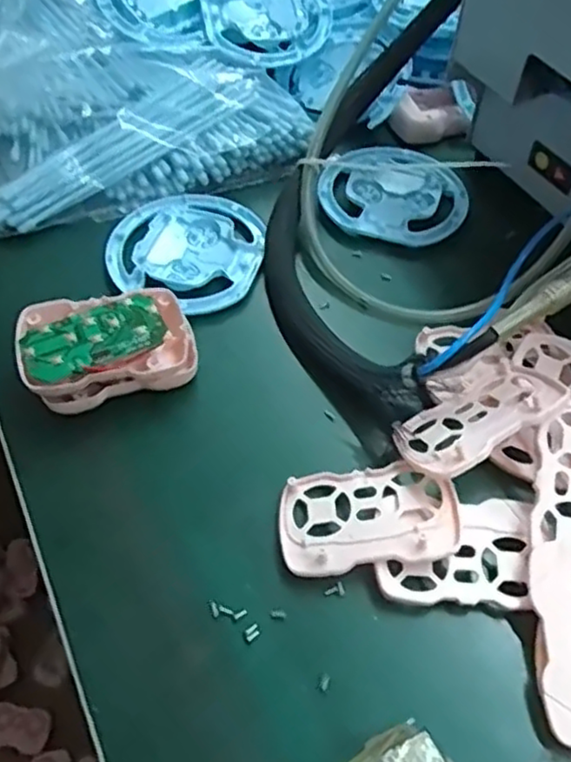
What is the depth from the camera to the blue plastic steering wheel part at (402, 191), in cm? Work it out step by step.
Opposite edges: (318, 178), (468, 211)
True size parallel to the image plane ≈ 11.1 cm
Apparent size = √((468 - 318)² + (211 - 178)²) = 154 px
Focal length ≈ 680 px
Distance from the camera = focal length × true size / apparent size = 680 × 11.1 / 154 = 49.0 cm
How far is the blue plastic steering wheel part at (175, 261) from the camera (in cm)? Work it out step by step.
Opposite edges: (104, 255), (264, 255)
True size parallel to the image plane ≈ 10.7 cm
Apparent size = 264 - 104 = 160 px
Distance from the camera = focal length × true size / apparent size = 680 × 10.7 / 160 = 45.5 cm
